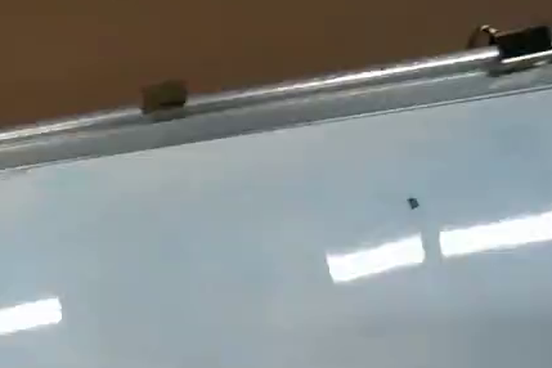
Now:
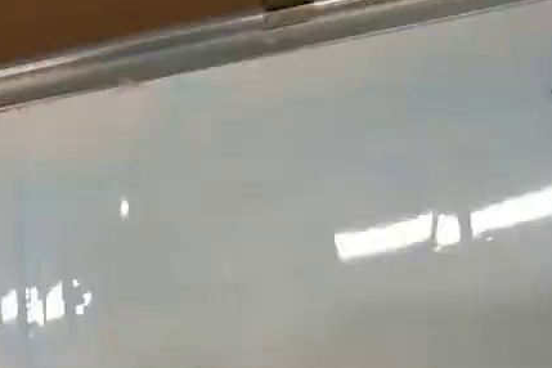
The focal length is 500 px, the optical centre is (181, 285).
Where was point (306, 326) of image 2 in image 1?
out of view
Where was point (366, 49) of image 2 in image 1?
[246, 148]
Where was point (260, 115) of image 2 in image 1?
[140, 209]
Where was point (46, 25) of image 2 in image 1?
out of view
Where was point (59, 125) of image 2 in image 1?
out of view
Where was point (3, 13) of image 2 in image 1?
out of view
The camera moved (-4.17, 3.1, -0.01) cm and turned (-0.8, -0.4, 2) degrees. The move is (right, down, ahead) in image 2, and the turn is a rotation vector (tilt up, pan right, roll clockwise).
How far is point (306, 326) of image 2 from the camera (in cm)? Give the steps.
Same point in image 1: out of view, so can't triangulate
Estimated depth ~ 16.6 cm
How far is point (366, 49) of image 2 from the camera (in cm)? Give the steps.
Same point in image 1: (246, 148)
Lens distortion: small
Corrected for the turn = (246, 148) rotated by (0.8, 0.4, -2) degrees = (245, 138)
Disparity in x = 245 - 366 = -121 px
Pixels from centre = 245 - 181 = 64 px
Depth = (focal length * move right - pixels from centre * move ahead) / disparity = (500 * (-4.17) - 64 * (-0.01)) / (-121) = (-2085 - (-0.64)) / (-121) = -2084.36 / (-121) = 17.2 cm
